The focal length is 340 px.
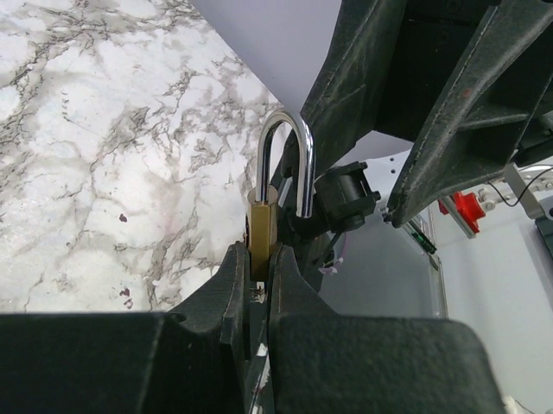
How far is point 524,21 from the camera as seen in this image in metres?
0.10

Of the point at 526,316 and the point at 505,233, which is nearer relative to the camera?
the point at 526,316

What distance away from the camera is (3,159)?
297 mm

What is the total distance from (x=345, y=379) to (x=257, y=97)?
2.198 ft

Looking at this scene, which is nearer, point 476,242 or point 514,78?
point 514,78

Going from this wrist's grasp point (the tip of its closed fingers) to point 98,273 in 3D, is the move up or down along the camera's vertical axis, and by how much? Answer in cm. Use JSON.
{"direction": "down", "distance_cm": 4.0}

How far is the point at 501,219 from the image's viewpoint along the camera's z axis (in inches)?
103.85

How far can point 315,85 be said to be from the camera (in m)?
0.11

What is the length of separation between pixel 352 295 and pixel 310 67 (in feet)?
1.48

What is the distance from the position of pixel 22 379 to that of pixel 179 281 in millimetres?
359

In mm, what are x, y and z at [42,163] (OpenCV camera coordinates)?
(-226, -46, 320)

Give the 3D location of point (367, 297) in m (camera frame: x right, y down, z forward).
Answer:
(0.164, 0.160, 0.629)

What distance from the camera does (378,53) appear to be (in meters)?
0.13

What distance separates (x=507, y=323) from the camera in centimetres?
211.4

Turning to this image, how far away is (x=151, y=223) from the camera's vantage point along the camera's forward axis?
37.8 centimetres

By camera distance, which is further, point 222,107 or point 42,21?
point 222,107

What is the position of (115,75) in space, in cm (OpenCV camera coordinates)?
(-20.9, -17.3, 42.7)

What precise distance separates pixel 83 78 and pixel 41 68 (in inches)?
1.62

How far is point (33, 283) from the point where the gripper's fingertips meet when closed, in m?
0.24

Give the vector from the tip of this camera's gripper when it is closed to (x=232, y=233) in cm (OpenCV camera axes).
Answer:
(-5.7, 1.1, 31.1)

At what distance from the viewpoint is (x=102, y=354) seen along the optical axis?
0.103 feet

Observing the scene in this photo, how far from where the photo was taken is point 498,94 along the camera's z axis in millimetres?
127

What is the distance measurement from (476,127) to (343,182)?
1.160 feet

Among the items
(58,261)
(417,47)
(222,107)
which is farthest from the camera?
(222,107)

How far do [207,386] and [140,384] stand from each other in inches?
1.12

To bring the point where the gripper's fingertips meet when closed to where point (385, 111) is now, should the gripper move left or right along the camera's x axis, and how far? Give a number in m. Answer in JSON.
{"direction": "right", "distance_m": 0.058}

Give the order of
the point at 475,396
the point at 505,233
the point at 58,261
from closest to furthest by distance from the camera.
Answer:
the point at 475,396 → the point at 58,261 → the point at 505,233
